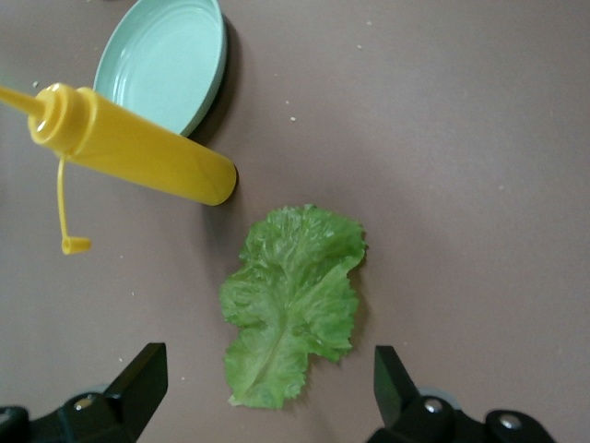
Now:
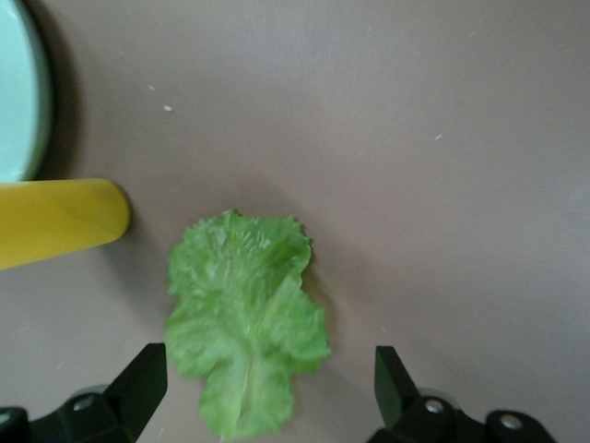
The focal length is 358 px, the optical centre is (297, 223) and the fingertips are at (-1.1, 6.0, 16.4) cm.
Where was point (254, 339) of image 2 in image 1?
[290, 316]
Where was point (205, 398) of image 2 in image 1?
[234, 346]
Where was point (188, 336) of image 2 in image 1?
[241, 290]
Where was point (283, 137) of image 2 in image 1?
[371, 160]
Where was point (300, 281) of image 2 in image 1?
[347, 272]
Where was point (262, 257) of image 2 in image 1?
[323, 243]
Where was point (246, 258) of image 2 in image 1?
[310, 241]
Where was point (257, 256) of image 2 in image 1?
[319, 241]
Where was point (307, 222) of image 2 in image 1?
[368, 231]
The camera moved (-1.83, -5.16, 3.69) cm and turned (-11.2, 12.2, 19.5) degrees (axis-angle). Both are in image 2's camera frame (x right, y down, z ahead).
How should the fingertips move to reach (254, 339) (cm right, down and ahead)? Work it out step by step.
In image 1: (290, 316)
Lens distortion: small
Corrected for the turn = (290, 316) rotated by (11.2, -12.2, -19.5) degrees = (235, 256)
Shift in y = 256 - 339 = -83 px
Pixels from centre = 256 - 223 = 33 px
Depth = (focal length * move down - pixels from centre * move ahead) / shift = (358 * (-5.16) - 33 * 3.69) / (-83) = (-1847.28 - 121.77) / (-83) = -1969.05 / (-83) = 23.7 cm
Right of the camera = (x - centre x) * depth / focal length = (254 - 297) * 23.7 / 358 = -2.8 cm
Down from the camera = (y - centre y) * depth / focal length = (339 - 223) * 23.7 / 358 = 7.7 cm
From the fingertips = (right, down, depth) - fingertips = (-2.8, 7.7, 23.7) - (-1.1, 6.0, 16.4) = (-1.7, 1.7, 7.3) cm
Between the fingers? no
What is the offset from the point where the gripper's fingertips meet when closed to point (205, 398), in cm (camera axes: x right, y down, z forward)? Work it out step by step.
In image 1: (234, 346)
Lens distortion: small
Corrected for the turn = (234, 346) rotated by (11.2, -12.2, -19.5) degrees = (192, 303)
Shift in y = 303 - 398 = -95 px
Pixels from centre = 303 - 223 = 80 px
Depth = (focal length * move down - pixels from centre * move ahead) / shift = (358 * (-5.16) - 80 * 3.69) / (-95) = (-1847.28 - 295.2) / (-95) = -2142.48 / (-95) = 22.6 cm
Right of the camera: about -5.9 cm
Down from the camera: about 11.1 cm
From the fingertips = (right, down, depth) - fingertips = (-5.9, 11.1, 22.6) - (-1.1, 6.0, 16.4) = (-4.8, 5.1, 6.2) cm
Between the fingers? no
